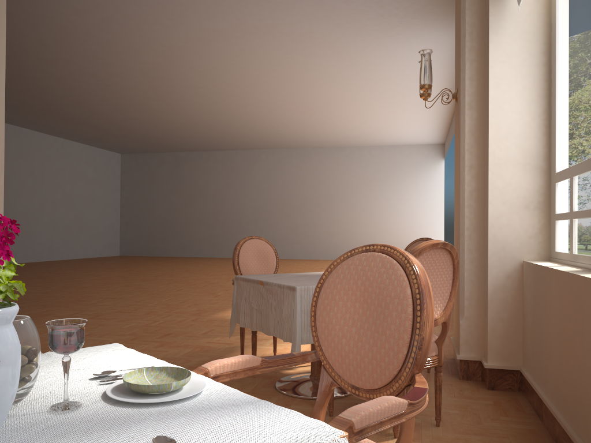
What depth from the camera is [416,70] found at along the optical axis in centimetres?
952

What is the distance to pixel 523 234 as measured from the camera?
3108mm

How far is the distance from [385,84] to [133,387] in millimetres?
10343

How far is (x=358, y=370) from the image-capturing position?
1344mm

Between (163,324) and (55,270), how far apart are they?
8.46m

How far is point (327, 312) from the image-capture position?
1427 mm

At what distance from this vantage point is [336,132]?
15561 mm

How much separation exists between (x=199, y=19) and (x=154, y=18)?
2.09 feet

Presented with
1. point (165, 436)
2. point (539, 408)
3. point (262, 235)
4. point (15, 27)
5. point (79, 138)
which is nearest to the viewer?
point (165, 436)

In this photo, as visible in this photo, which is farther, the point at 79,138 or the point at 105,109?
the point at 79,138

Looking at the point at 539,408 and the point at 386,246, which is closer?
the point at 386,246

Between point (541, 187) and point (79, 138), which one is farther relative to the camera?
point (79, 138)

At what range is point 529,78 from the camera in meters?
3.11

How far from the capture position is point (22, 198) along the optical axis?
15115 millimetres

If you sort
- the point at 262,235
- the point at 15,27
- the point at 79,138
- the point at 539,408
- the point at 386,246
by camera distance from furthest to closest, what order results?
the point at 262,235
the point at 79,138
the point at 15,27
the point at 539,408
the point at 386,246

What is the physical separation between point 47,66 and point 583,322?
32.8ft

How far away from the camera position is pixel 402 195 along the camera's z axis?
1757 cm

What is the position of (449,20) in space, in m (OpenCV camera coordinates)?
(2.20, -2.96, 7.29)

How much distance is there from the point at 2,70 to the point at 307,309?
387 centimetres

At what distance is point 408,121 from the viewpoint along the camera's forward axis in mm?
13889

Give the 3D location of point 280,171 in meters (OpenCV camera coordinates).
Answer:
(-0.56, -2.04, 18.60)

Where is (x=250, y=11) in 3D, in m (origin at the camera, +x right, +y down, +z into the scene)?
(-0.62, -2.98, 7.04)

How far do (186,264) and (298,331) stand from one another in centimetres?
1280
